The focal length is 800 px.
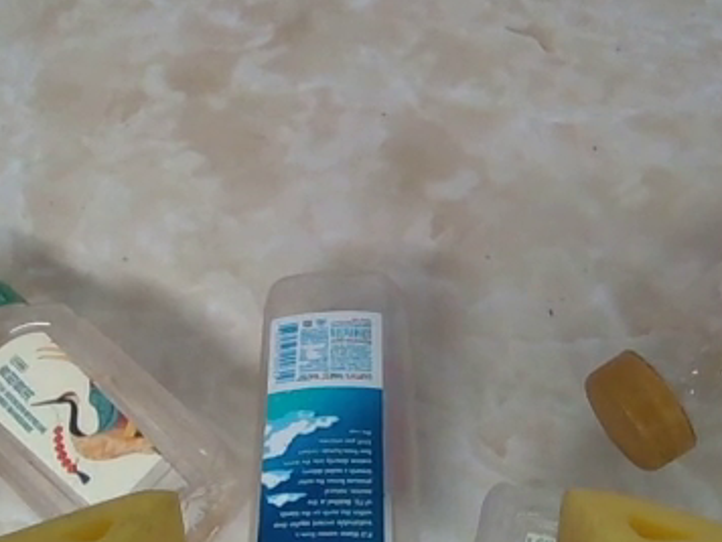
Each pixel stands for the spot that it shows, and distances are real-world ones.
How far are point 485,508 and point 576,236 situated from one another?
0.127 m

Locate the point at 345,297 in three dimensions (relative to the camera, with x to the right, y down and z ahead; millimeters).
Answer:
(-5, 9, 290)

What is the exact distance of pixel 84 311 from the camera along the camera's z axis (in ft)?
1.183

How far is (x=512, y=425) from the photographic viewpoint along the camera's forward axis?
316mm

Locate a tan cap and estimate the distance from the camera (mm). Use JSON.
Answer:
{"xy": [641, 413], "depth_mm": 273}

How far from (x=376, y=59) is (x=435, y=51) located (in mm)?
31

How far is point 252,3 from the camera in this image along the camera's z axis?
1.469ft

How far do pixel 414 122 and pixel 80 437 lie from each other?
0.711 ft

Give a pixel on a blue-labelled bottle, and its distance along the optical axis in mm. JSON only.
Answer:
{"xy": [321, 463], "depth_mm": 257}

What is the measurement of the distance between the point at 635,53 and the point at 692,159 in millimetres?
70

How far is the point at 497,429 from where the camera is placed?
31.7 centimetres

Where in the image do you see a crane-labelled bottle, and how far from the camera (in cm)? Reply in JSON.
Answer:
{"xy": [61, 413], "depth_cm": 27.3}

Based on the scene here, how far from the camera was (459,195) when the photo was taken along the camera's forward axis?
0.371 m

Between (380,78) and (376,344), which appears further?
(380,78)

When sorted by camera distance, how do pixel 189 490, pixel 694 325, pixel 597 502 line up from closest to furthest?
1. pixel 597 502
2. pixel 189 490
3. pixel 694 325

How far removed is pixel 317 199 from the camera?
377 millimetres

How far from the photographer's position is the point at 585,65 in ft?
1.320

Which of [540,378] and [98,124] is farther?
[98,124]

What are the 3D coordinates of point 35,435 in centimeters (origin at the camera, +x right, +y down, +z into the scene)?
(-10.9, 5.5, 27.1)

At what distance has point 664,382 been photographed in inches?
10.71
